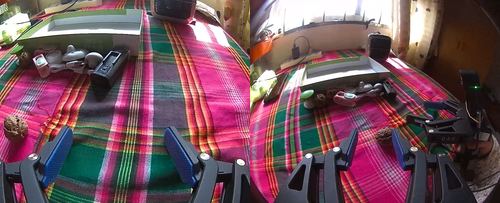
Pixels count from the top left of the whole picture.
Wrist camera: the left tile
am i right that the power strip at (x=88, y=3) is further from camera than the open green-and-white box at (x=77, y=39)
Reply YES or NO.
YES
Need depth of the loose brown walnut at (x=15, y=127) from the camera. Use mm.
102 mm
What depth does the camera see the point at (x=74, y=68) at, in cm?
17.4 cm
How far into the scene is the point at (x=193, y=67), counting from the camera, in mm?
187 mm
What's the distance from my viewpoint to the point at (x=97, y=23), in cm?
29.1 cm
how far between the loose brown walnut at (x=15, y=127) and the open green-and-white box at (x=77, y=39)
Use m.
0.153 m
